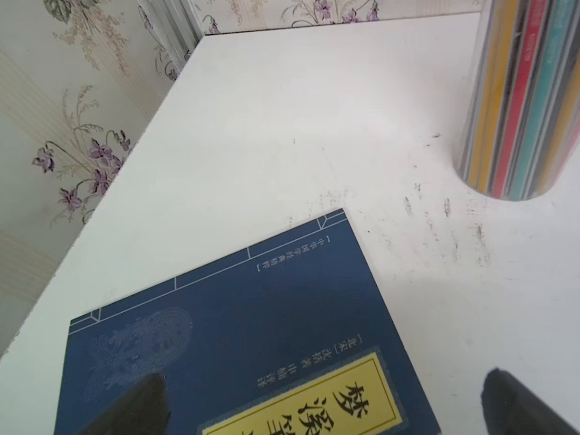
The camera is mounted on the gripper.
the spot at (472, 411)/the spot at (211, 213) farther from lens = the spot at (211, 213)
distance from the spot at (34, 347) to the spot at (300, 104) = 25.4 centimeters
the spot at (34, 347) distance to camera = 22.9 centimeters
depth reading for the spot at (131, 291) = 23.1 centimeters
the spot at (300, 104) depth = 29.6 centimeters
